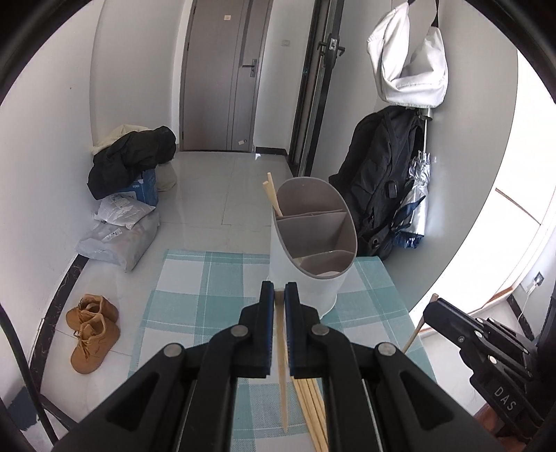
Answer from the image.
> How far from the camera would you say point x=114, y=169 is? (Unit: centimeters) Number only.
72.0
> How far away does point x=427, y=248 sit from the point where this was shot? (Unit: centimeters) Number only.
41.5
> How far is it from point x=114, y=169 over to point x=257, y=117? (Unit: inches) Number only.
69.1
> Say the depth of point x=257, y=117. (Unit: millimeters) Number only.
2069
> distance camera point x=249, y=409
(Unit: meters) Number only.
0.189
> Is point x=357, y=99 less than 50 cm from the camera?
no
